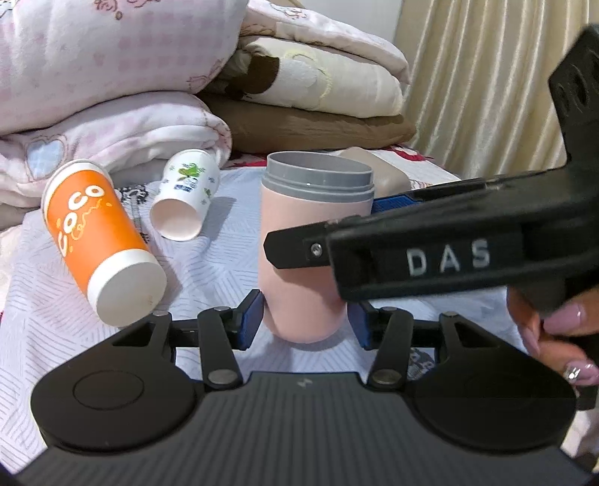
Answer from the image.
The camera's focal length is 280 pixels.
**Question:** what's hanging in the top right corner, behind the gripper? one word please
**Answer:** curtain

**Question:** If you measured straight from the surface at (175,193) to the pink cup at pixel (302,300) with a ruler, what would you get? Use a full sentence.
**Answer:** Between the surface at (175,193) and the pink cup at pixel (302,300), the distance is 161 mm.

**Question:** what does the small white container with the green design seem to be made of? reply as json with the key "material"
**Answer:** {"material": "paper"}

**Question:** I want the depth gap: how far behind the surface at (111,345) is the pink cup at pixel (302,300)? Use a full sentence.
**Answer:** The pink cup at pixel (302,300) is farther from the camera than the surface at (111,345) by 74 mm.

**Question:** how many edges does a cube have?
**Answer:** twelve edges

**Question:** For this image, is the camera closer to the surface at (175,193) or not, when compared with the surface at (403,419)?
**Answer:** no

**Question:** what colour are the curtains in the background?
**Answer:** the curtains are a beige-gold colour.

